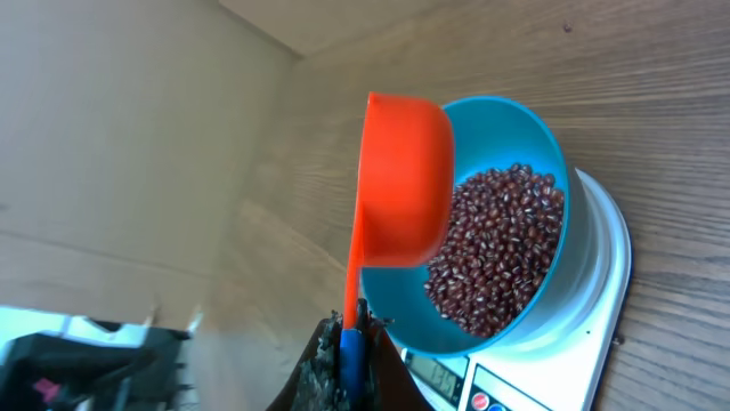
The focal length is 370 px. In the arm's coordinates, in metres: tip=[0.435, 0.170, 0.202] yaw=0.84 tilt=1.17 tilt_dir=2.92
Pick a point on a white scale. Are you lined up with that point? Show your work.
White scale: pixel (538, 375)
Spot straight below the gripper: (635, 380)
Gap right in the image ~ -0.047 m
Gap up in the image ~ 0.005 m
Image right, in the arm's axes = (cos(yaw), sin(yaw)) = (cos(0.84), sin(0.84)) = (0.667, 0.745)
Image up, in the arm's axes = (-sin(yaw), cos(yaw)) = (-0.745, 0.667)
Move = gap right * image right + gap up * image up = -0.047 * (0.667, 0.745) + 0.005 * (-0.745, 0.667) = (-0.035, -0.032) m
New position = tip + move = (0.435, 0.170) + (-0.035, -0.032) = (0.400, 0.138) m
Length of the move = sqrt((-0.035)**2 + (-0.032)**2) = 0.047 m
Lined up (within 0.02 m)? 0.047 >= 0.02, so no
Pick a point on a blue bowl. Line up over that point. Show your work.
Blue bowl: pixel (503, 137)
Spot straight below the gripper: (635, 380)
Gap right in the image ~ -0.015 m
Gap up in the image ~ 0.153 m
Image right, in the arm's axes = (cos(yaw), sin(yaw)) = (cos(0.84), sin(0.84)) = (0.667, 0.745)
Image up, in the arm's axes = (-sin(yaw), cos(yaw)) = (-0.745, 0.667)
Move = gap right * image right + gap up * image up = -0.015 * (0.667, 0.745) + 0.153 * (-0.745, 0.667) = (-0.124, 0.091) m
New position = tip + move = (0.435, 0.170) + (-0.124, 0.091) = (0.311, 0.261) m
Length of the move = sqrt((-0.124)**2 + 0.091**2) = 0.154 m
Lined up to begin with (within 0.02 m)? 0.154 >= 0.02, so no
